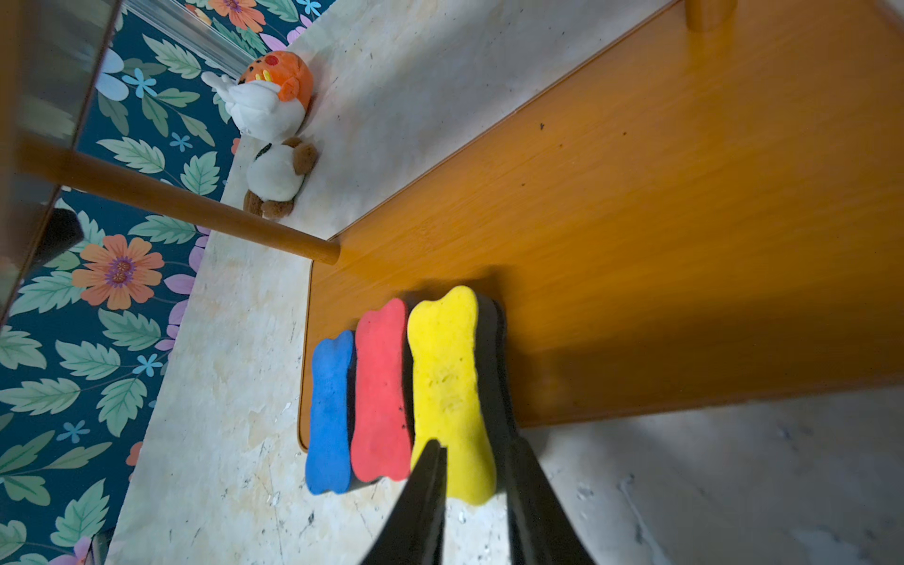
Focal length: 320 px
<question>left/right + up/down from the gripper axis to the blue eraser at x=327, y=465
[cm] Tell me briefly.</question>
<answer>It's 6.6 centimetres to the left and 5.3 centimetres down.</answer>
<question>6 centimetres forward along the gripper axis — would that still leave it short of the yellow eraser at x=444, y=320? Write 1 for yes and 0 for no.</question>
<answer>0</answer>
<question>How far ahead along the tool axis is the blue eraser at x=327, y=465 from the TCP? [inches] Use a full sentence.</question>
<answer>The approach-axis offset between the TCP and the blue eraser at x=327, y=465 is 1.3 inches.</answer>
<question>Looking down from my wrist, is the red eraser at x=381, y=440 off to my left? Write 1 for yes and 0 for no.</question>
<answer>1</answer>
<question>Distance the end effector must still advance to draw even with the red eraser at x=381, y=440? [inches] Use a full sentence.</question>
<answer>In the gripper's forward direction, the gap from the tips to the red eraser at x=381, y=440 measures 1.0 inches.</answer>
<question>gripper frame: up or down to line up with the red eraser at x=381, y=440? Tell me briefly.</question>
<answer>Move the gripper down.</answer>
